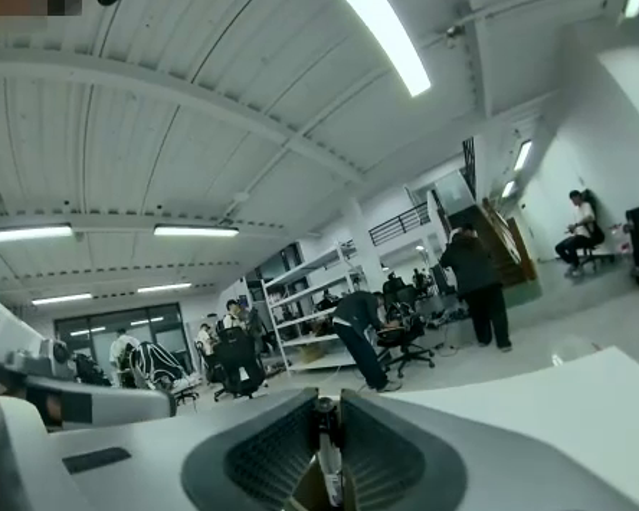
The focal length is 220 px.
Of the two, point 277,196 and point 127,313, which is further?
point 127,313

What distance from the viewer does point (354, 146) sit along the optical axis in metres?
2.73

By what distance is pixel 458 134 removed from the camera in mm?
2495

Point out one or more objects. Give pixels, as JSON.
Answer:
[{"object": "slim pen", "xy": [328, 454]}]

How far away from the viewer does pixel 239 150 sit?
2.26 metres

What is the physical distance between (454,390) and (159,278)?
18.320 ft

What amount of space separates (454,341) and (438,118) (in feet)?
9.80

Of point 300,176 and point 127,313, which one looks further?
point 127,313

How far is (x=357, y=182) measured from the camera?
3.28 metres

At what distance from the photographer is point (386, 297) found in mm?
2763

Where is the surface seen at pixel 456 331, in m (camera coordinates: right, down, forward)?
(1.855, 0.985, 2.489)

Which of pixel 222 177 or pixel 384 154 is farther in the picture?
pixel 384 154

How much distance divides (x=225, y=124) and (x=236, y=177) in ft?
2.73

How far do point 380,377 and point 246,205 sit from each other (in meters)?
3.03

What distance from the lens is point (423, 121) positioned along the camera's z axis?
8.135 feet

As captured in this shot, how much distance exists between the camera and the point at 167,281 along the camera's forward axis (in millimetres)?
4488

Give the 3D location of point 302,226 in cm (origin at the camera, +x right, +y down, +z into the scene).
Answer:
(-31.9, -55.8, 420.5)

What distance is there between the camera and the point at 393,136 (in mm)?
2681
